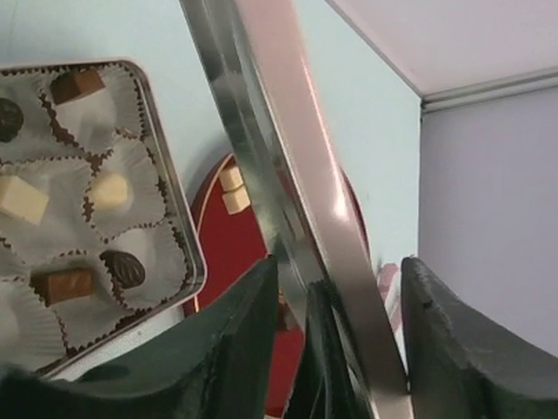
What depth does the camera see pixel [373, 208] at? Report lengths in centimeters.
Somewhere near 76.5 cm.
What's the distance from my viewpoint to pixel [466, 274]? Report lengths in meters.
I'd estimate 0.897 m.
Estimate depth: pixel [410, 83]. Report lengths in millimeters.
Approximately 922 mm.
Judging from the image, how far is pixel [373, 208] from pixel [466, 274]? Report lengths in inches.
roughly 10.0 in
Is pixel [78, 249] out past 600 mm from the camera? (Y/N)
N.
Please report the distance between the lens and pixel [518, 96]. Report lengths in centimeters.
91.3 cm from the camera.
